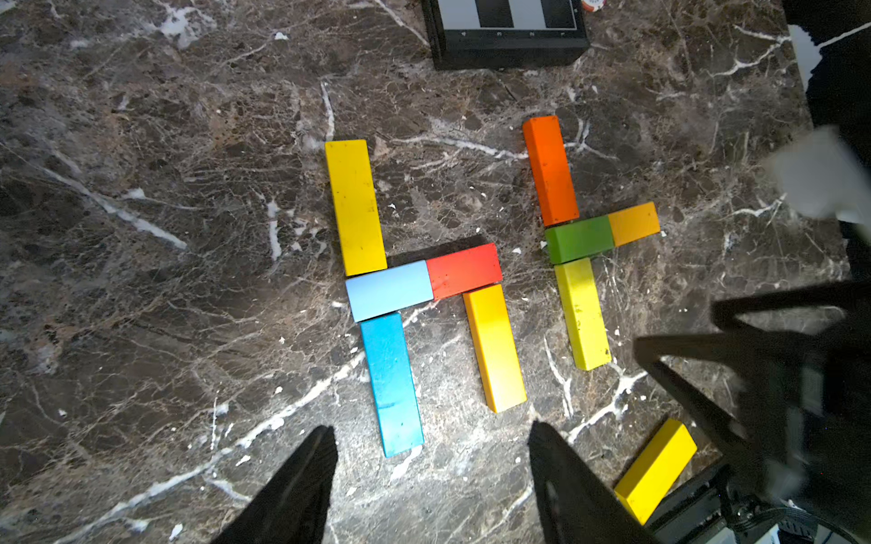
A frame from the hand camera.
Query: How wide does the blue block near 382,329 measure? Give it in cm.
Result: I'd say 2.8 centimeters.
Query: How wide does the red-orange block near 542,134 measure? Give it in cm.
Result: I'd say 3.3 centimeters.
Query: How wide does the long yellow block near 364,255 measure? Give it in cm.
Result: I'd say 2.9 centimeters.
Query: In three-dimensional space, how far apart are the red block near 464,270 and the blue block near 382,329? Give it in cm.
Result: About 7.4 centimeters apart.
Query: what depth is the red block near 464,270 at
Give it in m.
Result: Its depth is about 0.237 meters.
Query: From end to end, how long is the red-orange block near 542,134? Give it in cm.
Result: Roughly 8.9 centimeters.
